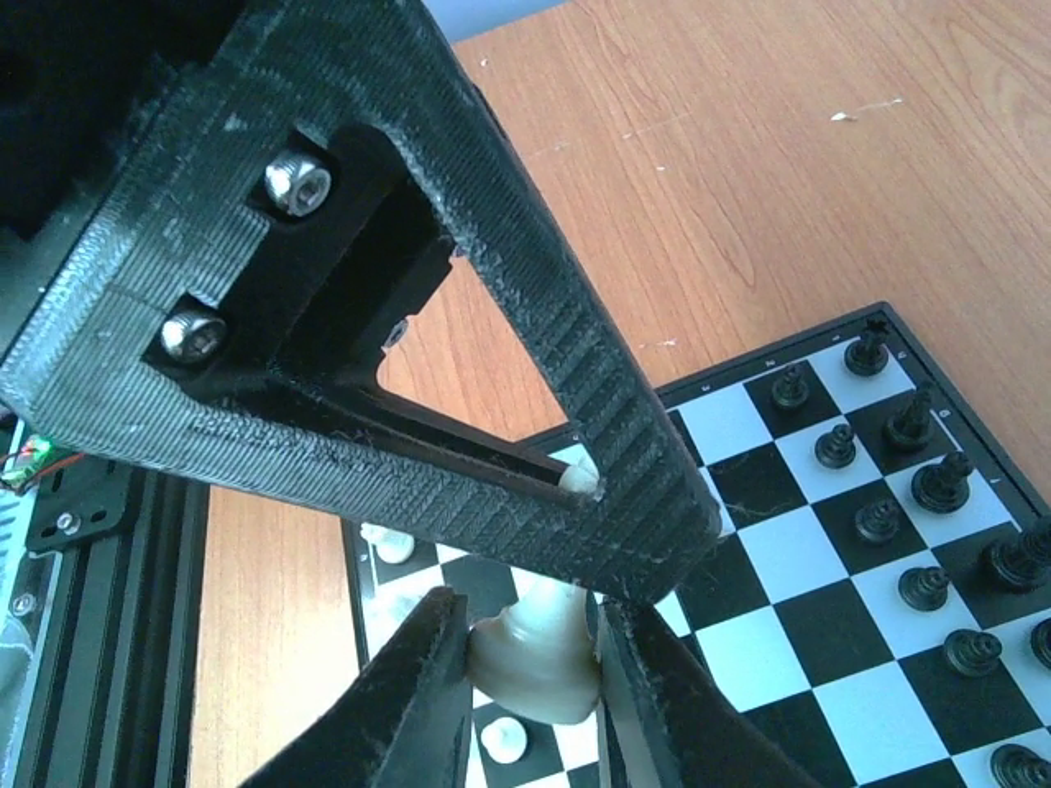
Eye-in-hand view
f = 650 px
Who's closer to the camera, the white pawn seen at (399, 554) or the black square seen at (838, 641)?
The black square

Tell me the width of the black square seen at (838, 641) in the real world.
About 3.1 centimetres

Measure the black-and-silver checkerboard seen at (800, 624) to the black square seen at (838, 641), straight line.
About 1.4 centimetres

